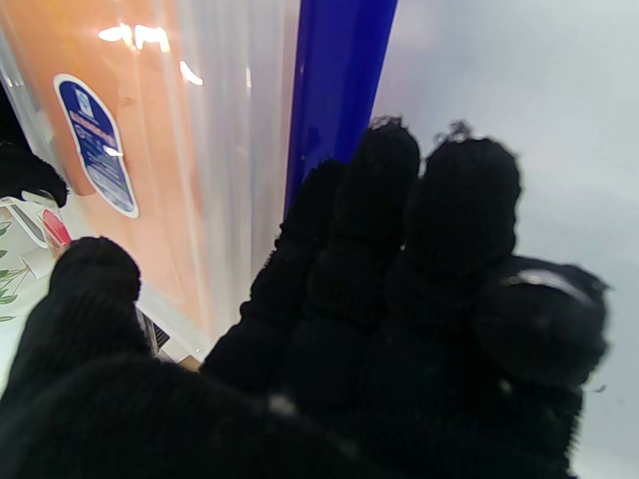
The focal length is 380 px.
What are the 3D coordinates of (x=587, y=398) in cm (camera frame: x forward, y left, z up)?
(15.1, -10.4, -6.1)

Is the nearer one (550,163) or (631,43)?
(631,43)

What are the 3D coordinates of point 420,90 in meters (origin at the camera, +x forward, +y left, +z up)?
(0.132, -0.034, 0.051)

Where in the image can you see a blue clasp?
(337, 73)

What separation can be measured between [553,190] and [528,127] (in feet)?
0.072

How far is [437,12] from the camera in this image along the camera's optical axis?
117mm

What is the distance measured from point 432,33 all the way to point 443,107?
0.023 meters

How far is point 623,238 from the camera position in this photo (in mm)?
118

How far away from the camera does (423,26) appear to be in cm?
12.1

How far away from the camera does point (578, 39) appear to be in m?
0.101

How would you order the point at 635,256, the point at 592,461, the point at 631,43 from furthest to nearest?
the point at 592,461 → the point at 635,256 → the point at 631,43

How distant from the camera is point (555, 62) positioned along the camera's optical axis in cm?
10.7

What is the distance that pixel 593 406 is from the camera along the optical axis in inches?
5.94

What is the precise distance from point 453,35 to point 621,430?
0.158 meters

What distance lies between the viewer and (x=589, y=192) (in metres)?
0.117

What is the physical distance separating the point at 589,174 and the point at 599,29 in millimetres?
39

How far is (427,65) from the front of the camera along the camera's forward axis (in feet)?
0.415
